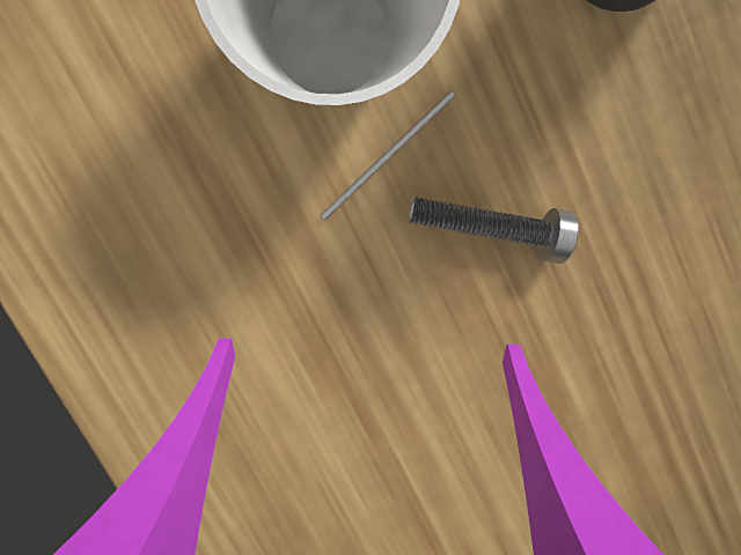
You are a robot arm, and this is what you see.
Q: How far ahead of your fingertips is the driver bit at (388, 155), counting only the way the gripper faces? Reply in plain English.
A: Counting only the direction the gripper points, the driver bit at (388, 155) is ahead of the jaw tips by 4.0 in.
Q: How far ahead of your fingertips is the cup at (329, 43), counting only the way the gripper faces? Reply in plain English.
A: Counting only the direction the gripper points, the cup at (329, 43) is ahead of the jaw tips by 4.8 in.
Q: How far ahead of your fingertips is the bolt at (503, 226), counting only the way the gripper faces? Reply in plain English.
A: Counting only the direction the gripper points, the bolt at (503, 226) is ahead of the jaw tips by 3.1 in.
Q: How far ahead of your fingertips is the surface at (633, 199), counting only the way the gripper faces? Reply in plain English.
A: Counting only the direction the gripper points, the surface at (633, 199) is ahead of the jaw tips by 4.0 in.
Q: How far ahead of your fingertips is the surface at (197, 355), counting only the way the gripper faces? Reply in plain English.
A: Counting only the direction the gripper points, the surface at (197, 355) is ahead of the jaw tips by 2.2 in.
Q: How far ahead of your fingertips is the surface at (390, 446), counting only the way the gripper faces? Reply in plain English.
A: Counting only the direction the gripper points, the surface at (390, 446) is ahead of the jaw tips by 1.5 in.
